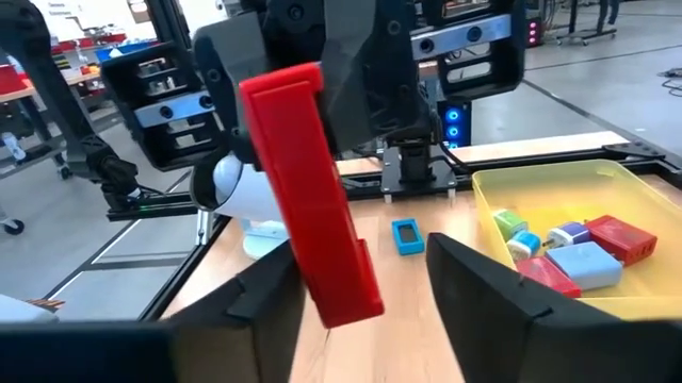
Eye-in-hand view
Question: Suppose the left side of the image were blacked out. Would the blue block at (583, 261) be hidden? Answer in JSON.
Answer: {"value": "no"}

Question: Someone directly in front of the camera, looking back at it, wants to face the red block at (629, 243). Should they turn right or left? Answer in JSON.
Answer: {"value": "left"}

